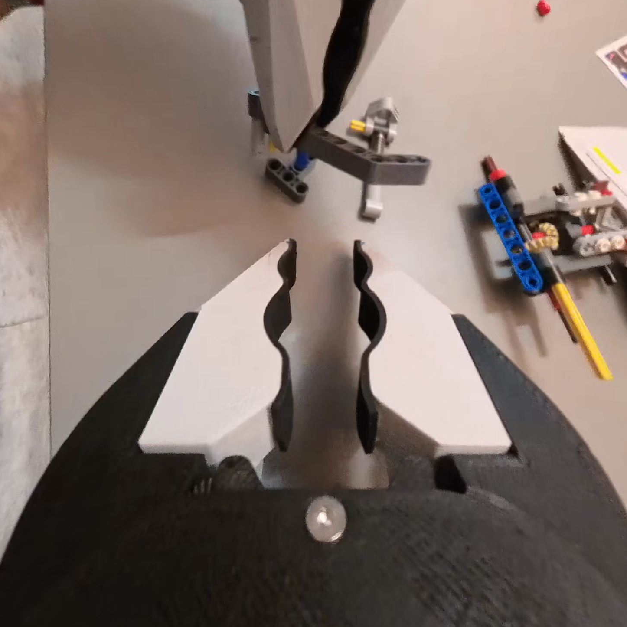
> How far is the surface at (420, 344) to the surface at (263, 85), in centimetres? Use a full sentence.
The Euclidean distance from the surface at (420, 344) to the surface at (263, 85) measures 8.7 centimetres.
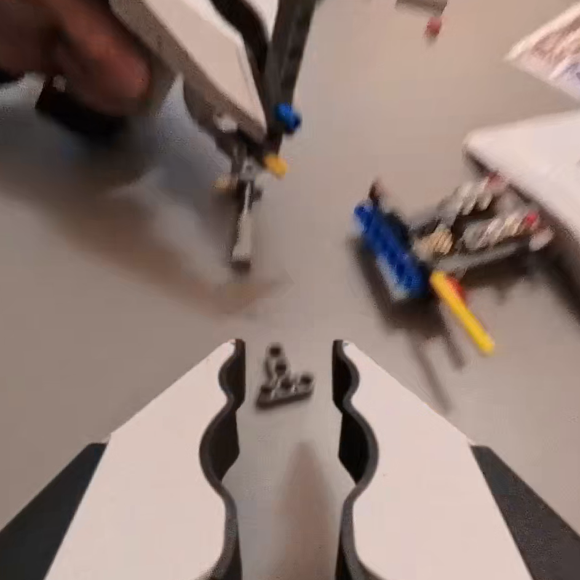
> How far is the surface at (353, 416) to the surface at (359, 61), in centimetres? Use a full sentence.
The Euclidean distance from the surface at (353, 416) to the surface at (359, 61) measures 27.8 centimetres.
